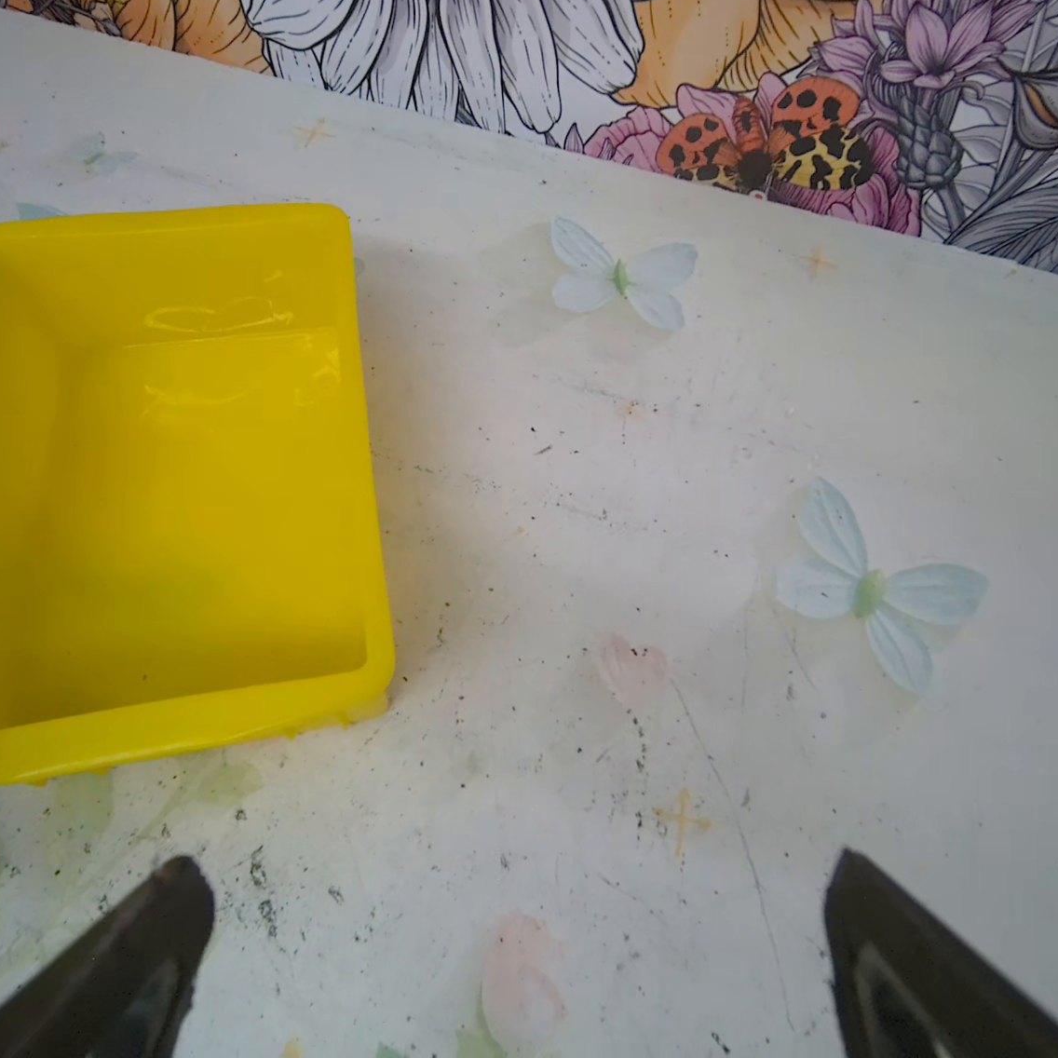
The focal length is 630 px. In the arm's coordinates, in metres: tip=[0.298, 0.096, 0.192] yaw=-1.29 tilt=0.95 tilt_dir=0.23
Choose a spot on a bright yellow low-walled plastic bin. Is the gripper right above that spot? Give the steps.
Bright yellow low-walled plastic bin: at (125, 598)
Going straight down, the gripper lands at: (479, 881)
Offset right in the picture ≈ -0.170 m
Offset up in the picture ≈ 0.114 m
Picture right, in the arm's axes = (cos(yaw), sin(yaw)) = (cos(-1.29), sin(-1.29)) = (0.277, -0.961)
Picture up, in the arm's axes = (-sin(yaw), cos(yaw)) = (0.961, 0.277)
Move = offset right × picture right + offset up × picture up = -0.170 × (0.277, -0.961) + 0.114 × (0.961, 0.277) = (0.062, 0.195) m
Target = tip + move = (0.298, 0.096) + (0.062, 0.195) = (0.360, 0.291) m
Length of the move = √(0.062² + 0.195²) = 0.205 m
Lined up (within 0.02 m)? 0.205 ≥ 0.02, so no
